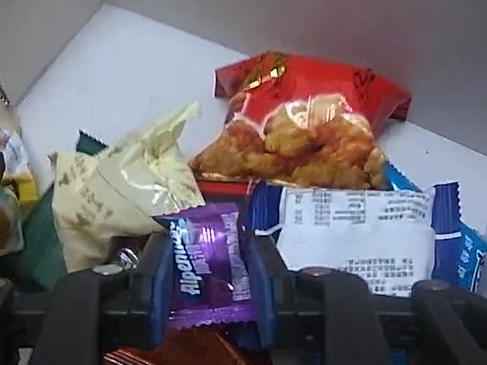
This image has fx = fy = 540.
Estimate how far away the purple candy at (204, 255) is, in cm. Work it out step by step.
Real size ≈ 3.3 cm
Endpoints: (199, 207), (212, 323)
Apparent size = √((212 - 199)² + (323 - 207)²) = 117 px
Distance from the camera = focal length · real size / apparent size = 540 · 3.3 / 117 = 15.2 cm
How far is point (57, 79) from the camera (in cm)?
32.3
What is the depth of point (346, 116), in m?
0.221
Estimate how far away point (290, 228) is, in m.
0.194
